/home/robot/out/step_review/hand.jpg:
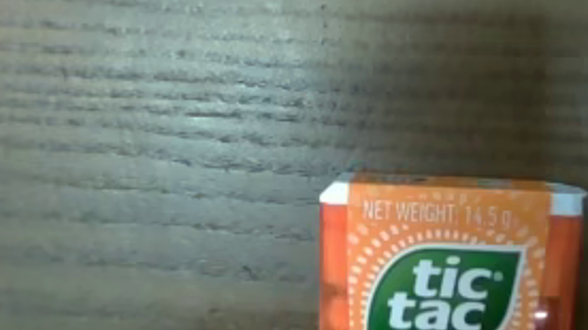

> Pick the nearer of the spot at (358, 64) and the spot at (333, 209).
The spot at (333, 209)
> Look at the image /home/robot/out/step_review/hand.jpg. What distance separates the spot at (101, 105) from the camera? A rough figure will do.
~5 inches
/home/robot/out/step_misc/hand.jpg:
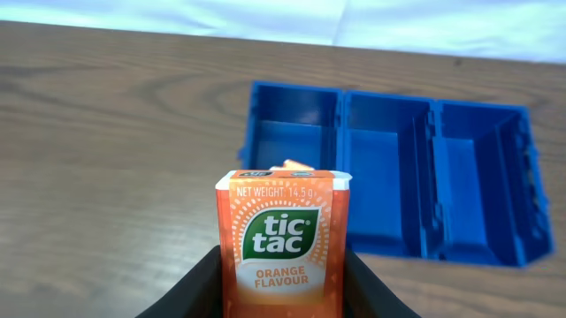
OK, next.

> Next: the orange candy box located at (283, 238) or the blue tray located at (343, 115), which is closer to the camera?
The orange candy box
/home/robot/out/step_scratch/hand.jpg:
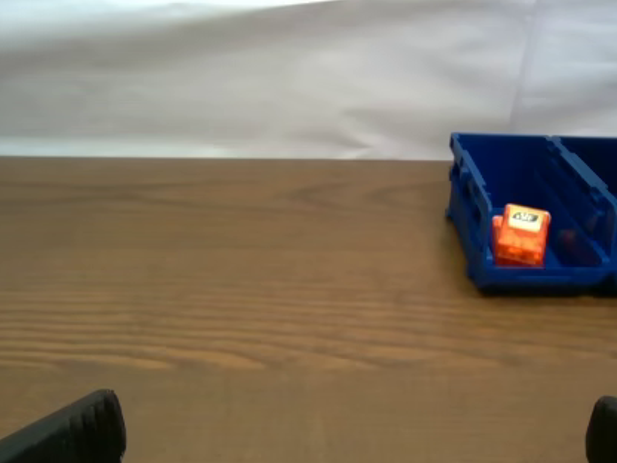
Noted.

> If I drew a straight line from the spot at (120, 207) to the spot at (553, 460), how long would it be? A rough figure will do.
~18 inches
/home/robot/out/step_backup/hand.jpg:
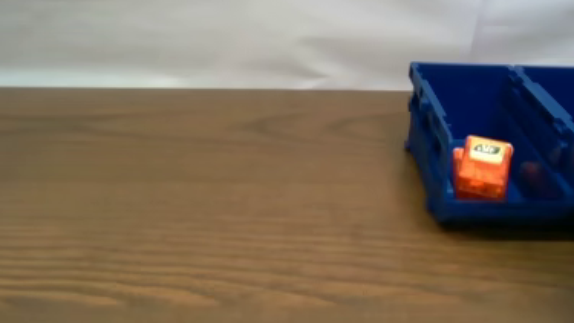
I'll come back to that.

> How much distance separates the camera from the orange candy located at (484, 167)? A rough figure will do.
~15 inches
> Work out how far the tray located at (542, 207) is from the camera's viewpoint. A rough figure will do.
~14 inches
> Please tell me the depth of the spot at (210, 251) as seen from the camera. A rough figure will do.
~14 inches
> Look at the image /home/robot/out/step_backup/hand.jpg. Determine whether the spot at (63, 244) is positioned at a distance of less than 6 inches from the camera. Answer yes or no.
No
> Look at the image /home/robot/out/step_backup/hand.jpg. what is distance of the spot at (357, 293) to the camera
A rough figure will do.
~13 inches
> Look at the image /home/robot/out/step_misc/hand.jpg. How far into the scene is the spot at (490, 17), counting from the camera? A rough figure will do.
~13 inches
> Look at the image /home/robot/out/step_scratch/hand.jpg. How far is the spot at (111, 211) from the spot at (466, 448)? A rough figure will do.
~16 inches
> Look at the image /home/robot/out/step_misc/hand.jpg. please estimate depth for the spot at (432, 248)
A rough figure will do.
~11 inches
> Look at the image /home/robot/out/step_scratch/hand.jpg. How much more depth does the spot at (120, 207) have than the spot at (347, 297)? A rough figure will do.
~5 inches
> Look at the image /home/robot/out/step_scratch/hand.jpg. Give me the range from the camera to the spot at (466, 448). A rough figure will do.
~10 inches
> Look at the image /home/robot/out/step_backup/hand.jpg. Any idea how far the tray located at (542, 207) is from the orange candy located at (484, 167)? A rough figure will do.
~2 inches
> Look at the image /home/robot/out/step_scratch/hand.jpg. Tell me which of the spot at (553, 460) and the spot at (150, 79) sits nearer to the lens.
The spot at (553, 460)
